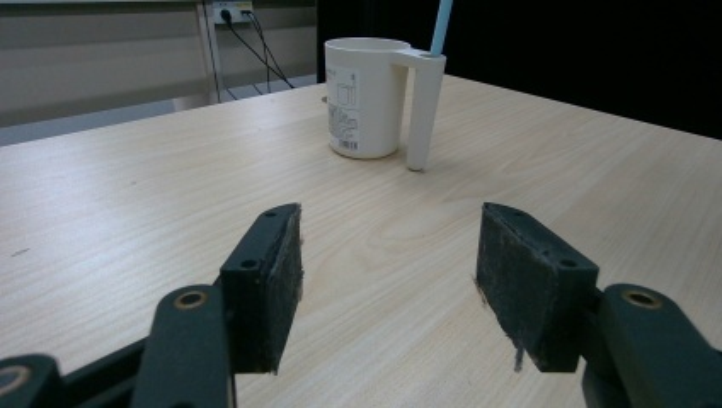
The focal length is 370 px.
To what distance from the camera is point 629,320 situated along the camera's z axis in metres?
0.060

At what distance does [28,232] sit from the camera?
240 millimetres

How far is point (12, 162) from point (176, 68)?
1.298 meters

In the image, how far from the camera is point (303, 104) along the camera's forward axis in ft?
1.597

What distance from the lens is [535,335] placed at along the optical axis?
3.01 inches

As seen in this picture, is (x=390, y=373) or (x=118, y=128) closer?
(x=390, y=373)

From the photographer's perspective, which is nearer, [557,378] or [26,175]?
[557,378]

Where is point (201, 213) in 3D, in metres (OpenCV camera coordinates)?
(-0.114, 0.007, 0.265)

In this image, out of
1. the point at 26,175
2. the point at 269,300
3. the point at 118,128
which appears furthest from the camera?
the point at 118,128

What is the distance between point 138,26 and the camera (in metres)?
1.295

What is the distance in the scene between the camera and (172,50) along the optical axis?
1402 mm

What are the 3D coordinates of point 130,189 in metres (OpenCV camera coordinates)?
(-0.182, -0.012, 0.289)

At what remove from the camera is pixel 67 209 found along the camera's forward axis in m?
0.263

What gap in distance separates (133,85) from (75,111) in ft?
0.685

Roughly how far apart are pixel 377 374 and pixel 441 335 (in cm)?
4.0

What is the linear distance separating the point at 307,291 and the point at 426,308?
2.59 inches

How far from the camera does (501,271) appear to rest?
9.2 cm
